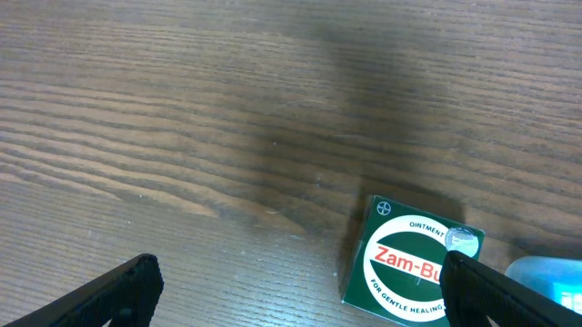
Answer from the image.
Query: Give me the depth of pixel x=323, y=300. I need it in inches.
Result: 7.2 in
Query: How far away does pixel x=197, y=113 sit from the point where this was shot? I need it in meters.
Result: 0.218 m
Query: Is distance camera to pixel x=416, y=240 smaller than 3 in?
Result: no
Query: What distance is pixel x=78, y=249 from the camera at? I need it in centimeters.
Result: 20.6 cm
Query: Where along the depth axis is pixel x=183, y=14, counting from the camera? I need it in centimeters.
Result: 23.8 cm
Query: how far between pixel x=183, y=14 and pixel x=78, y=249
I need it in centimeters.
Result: 19.5 cm
